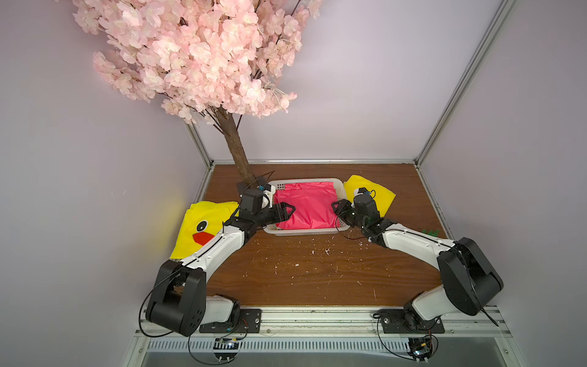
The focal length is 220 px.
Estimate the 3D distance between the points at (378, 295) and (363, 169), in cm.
62.9
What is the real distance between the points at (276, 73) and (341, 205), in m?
0.489
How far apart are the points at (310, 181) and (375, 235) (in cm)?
43.0
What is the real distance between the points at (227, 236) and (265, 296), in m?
0.376
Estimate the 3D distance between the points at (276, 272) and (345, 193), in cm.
42.9
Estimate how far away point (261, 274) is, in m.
0.860
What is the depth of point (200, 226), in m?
0.972
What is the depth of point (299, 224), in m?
0.861
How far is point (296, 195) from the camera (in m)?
0.970
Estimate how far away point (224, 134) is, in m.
0.827
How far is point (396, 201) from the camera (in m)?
1.065
